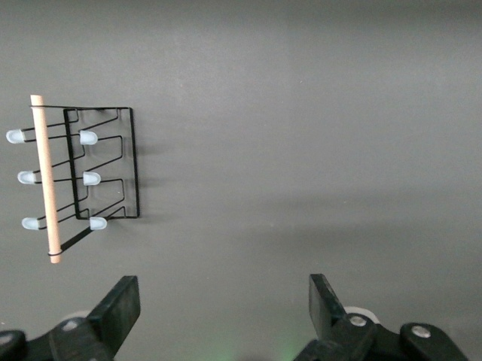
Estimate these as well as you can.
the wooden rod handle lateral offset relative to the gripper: 27.6 cm to the left.
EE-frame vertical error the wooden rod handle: 15.6 cm up.
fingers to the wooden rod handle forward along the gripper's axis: 25.2 cm.
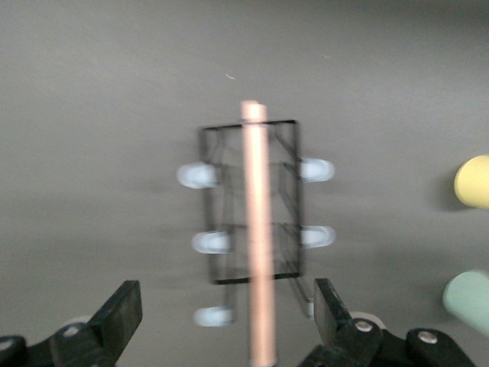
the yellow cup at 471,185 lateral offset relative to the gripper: 31.4 cm to the right.
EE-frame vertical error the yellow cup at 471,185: 4.3 cm up.
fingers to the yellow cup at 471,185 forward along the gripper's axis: 23.9 cm.
